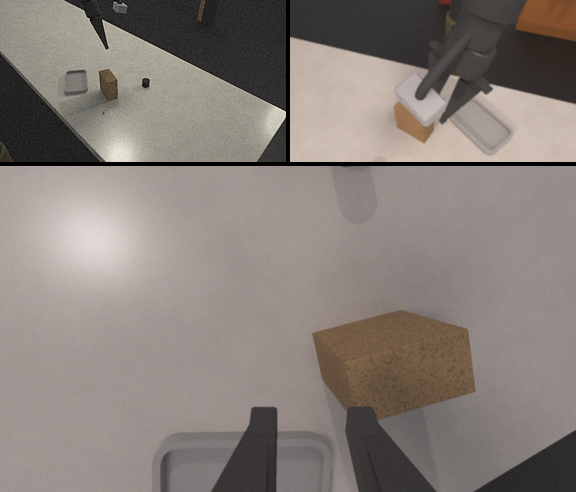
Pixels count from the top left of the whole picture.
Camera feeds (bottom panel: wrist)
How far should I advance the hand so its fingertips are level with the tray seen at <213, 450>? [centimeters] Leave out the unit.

11.2

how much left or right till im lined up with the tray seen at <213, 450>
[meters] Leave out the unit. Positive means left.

0.064

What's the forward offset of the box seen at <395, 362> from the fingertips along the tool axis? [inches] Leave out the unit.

2.8

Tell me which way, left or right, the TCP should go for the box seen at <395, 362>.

right

